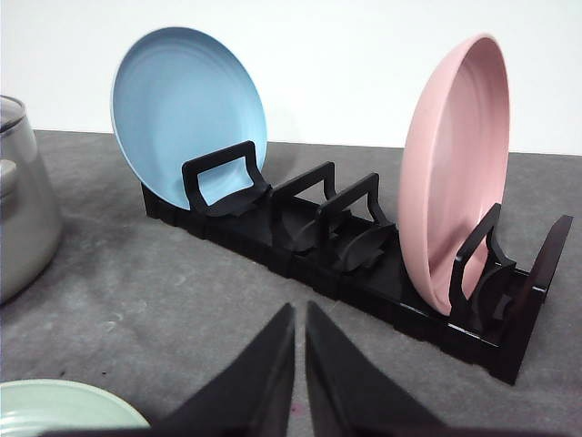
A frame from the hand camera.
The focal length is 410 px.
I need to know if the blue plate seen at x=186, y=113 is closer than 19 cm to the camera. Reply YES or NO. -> NO
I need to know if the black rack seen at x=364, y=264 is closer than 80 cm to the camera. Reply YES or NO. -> YES
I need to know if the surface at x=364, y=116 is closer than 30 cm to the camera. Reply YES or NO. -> NO
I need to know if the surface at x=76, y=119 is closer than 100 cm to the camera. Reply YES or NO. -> YES
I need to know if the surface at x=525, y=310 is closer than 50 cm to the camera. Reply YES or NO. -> YES
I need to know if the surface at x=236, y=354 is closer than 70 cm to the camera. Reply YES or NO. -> YES
